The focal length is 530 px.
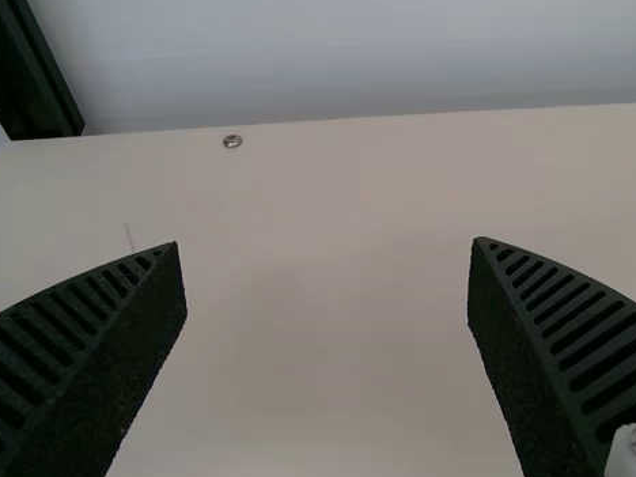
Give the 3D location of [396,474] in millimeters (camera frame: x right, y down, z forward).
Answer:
(36, 108, 237)

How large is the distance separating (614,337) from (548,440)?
22 mm

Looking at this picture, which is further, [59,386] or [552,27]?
[552,27]

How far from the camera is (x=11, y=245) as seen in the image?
0.342m

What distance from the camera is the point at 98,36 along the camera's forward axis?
15.80 inches

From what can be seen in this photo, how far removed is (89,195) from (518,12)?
13.41 inches

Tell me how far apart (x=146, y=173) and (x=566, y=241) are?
0.932 feet

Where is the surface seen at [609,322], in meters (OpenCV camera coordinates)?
(0.053, 0.015, 0.092)

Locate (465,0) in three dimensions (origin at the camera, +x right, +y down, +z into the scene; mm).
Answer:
(110, -178, 389)

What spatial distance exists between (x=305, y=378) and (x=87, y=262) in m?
0.154

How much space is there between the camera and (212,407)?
264mm

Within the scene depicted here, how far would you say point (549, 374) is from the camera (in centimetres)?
8.4

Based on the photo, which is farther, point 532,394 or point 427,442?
point 427,442

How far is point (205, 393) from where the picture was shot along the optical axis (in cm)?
26.9

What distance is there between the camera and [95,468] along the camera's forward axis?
9.8cm

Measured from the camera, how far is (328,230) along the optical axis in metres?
0.335

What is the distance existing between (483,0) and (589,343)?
0.368 metres

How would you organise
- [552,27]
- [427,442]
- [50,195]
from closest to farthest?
[427,442]
[50,195]
[552,27]

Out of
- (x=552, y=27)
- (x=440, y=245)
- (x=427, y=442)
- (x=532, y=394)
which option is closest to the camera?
(x=532, y=394)

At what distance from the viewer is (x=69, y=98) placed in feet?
1.391

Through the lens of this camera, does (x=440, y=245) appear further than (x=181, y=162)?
No

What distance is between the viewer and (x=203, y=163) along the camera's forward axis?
0.383 meters

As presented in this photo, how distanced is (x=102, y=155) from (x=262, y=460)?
255mm
